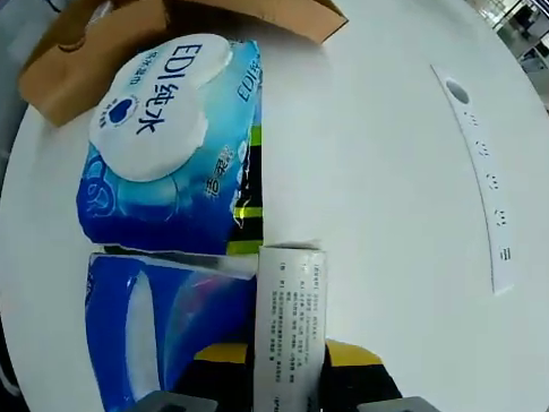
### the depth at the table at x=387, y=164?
Maybe 17.8 cm.

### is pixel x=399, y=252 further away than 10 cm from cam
Yes

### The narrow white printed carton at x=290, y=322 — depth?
Roughly 7.9 cm from the viewpoint.

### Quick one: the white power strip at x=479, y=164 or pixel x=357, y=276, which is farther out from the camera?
The white power strip at x=479, y=164 is the farther one.

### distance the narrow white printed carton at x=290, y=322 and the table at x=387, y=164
I'd say 15.2 cm.

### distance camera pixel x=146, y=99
Estimated at 10.4 cm.

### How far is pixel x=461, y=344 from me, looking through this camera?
Maybe 14.3 cm.

